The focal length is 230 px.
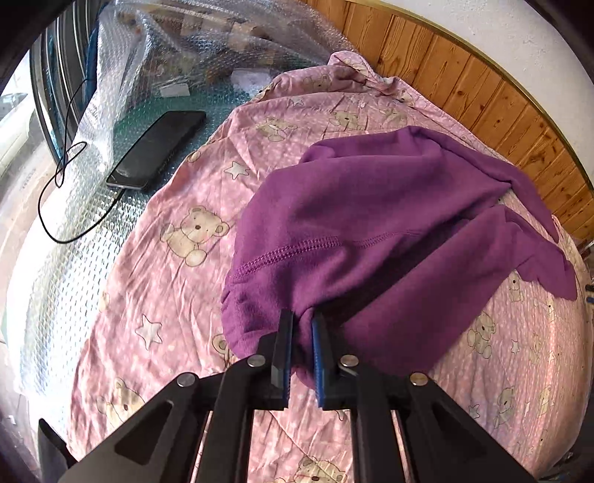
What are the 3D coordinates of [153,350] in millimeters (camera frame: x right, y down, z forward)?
(-121, 80, 151)

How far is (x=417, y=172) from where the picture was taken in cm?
21.9

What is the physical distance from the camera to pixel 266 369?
0.075 m

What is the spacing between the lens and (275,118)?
0.287m

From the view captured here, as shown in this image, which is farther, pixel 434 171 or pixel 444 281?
pixel 434 171

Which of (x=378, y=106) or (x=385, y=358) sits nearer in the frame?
(x=385, y=358)

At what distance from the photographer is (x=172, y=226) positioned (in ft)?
0.650

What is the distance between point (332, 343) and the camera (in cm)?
9.0

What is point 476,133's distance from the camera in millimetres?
374

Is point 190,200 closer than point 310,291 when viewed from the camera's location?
No

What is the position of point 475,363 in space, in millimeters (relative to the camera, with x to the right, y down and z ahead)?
(197, 121, 176)

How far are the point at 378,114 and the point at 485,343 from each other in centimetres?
40.1

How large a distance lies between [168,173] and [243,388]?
0.879 feet

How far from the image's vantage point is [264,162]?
0.249 m

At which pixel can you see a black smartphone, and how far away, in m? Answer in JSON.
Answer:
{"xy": [158, 149], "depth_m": 0.241}

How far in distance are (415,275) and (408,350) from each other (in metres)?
0.059

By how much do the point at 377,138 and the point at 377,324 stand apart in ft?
0.850

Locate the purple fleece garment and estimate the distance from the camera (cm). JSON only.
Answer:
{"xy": [371, 230], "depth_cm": 17.5}

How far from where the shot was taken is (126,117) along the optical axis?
11.29 inches
